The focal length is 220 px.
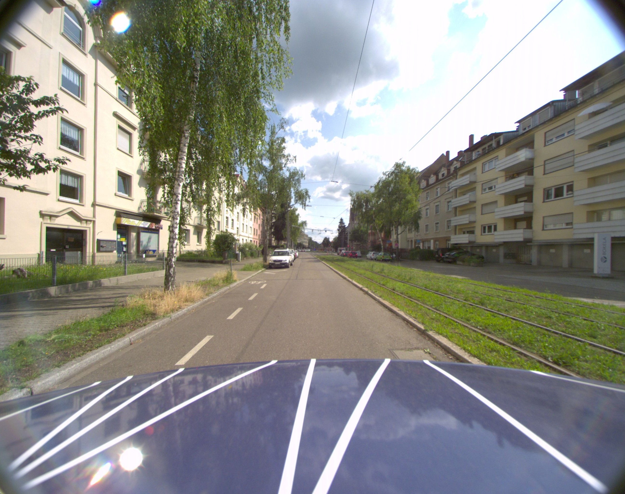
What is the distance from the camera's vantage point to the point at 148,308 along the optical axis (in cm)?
507

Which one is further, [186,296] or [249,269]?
[249,269]

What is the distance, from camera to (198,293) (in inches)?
273

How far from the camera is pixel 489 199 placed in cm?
2858

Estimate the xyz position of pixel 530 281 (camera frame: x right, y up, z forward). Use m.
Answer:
(13.37, -1.97, 13.52)

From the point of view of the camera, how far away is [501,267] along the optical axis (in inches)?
867

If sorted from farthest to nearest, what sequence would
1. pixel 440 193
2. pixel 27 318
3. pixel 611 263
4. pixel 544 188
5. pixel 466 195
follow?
pixel 440 193 → pixel 466 195 → pixel 544 188 → pixel 611 263 → pixel 27 318

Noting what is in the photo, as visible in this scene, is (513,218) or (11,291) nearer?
(11,291)

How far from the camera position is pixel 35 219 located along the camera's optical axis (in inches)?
416

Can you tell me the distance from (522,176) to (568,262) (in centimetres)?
955

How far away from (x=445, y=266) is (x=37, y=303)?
1137 inches

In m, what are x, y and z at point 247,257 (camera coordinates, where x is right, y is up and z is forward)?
(-8.22, -0.93, 27.47)

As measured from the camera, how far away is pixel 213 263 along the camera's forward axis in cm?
1950

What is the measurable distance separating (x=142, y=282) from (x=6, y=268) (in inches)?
162

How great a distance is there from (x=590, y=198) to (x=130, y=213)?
35.8m

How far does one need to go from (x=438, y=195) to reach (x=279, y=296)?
42.5 metres

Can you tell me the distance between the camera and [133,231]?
16.6 m

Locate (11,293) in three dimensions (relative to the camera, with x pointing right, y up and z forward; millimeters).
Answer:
(-7674, -1117, 5580)

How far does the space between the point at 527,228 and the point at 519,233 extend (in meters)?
2.92

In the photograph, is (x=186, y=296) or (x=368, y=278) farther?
(x=368, y=278)

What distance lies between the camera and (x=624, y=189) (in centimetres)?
1574

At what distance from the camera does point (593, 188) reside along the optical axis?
1746 cm

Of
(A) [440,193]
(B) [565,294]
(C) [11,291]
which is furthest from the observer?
(A) [440,193]
